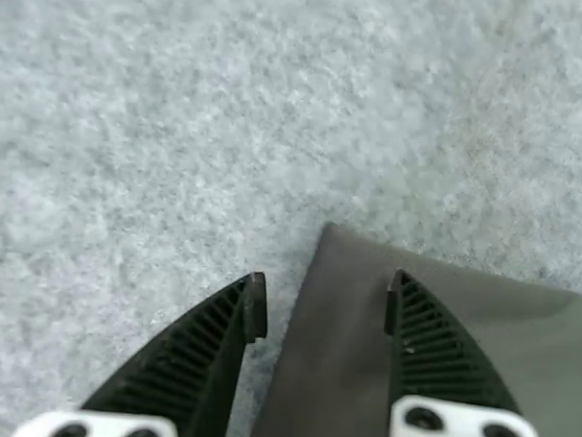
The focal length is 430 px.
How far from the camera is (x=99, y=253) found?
0.455 ft

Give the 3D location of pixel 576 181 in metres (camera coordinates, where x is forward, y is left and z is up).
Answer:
(0.165, -0.106, 0.014)

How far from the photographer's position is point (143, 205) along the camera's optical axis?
138 millimetres

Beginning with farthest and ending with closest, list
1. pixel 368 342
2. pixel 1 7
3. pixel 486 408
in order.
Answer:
1. pixel 368 342
2. pixel 1 7
3. pixel 486 408

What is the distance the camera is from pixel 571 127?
159mm

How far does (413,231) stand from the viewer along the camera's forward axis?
0.16m

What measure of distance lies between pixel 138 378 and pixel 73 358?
7.2 cm

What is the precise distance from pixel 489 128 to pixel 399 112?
0.113 feet

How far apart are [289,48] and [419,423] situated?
10.8 cm

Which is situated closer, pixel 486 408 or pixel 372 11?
pixel 486 408

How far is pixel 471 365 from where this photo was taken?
9.1 cm

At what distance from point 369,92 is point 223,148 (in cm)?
5.1

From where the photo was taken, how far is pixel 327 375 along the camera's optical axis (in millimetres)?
157

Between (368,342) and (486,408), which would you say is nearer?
(486,408)

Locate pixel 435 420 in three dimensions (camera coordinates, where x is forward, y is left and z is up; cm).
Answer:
(7.6, -2.5, -3.4)

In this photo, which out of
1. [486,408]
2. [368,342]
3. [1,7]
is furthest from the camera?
[368,342]

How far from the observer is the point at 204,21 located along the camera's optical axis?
128 millimetres

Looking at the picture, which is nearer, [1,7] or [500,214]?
[1,7]

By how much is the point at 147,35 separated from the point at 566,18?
13.6cm

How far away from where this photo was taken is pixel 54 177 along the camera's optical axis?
0.13 metres

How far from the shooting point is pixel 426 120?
151mm

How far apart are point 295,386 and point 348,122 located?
94 millimetres

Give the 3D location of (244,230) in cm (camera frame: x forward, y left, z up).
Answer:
(14.7, 1.6, -0.4)
